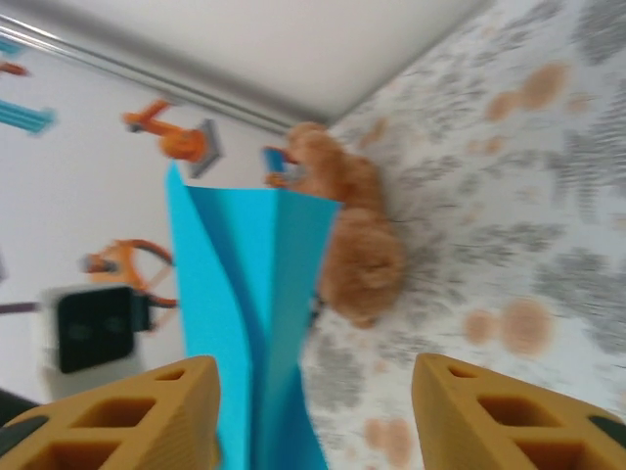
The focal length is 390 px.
The left-right offset of the blue paper at 248,245 with respect to the end effector is 2.5 cm left.
The remaining forward travel before the fingers are even with the brown teddy bear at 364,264 is 25.6 cm.
The blue paper at 248,245 lies ahead of the gripper tips, along the gripper axis, by 5.9 cm.
To line the gripper up with the brown teddy bear, it needs to move 4.8 cm right.
In the tool frame, the up-or-down offset from the tool line to the blue paper at 248,245 is 0.4 cm up.
